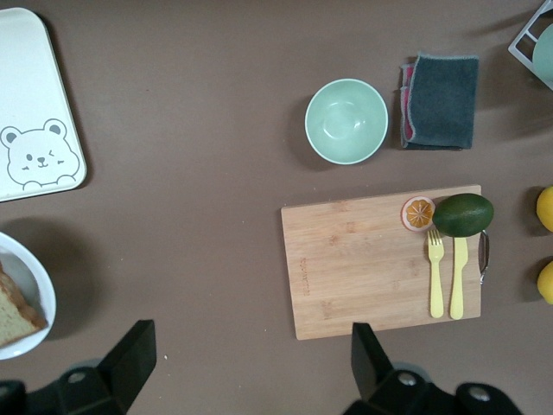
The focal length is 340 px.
Operator: How far do you reckon point (5, 213) is from point (41, 64)? (in cm)
Robot: 24.7
Operator: What's the depth of point (315, 36) in this frame? (in cm)
Robot: 50.6
Operator: Is point (358, 22) less than 40 cm out from the lens?
Robot: no
Operator: Report the depth value at point (5, 213). (in cm)
Robot: 54.6
Operator: How far does point (315, 36) sit from point (462, 130)? (in cm)
Robot: 26.8
Operator: Give me the range from the camera to point (41, 64). (in cm)
Robot: 50.1
Operator: Work out how far point (358, 22) is from point (263, 18). (in cm)
Robot: 14.3
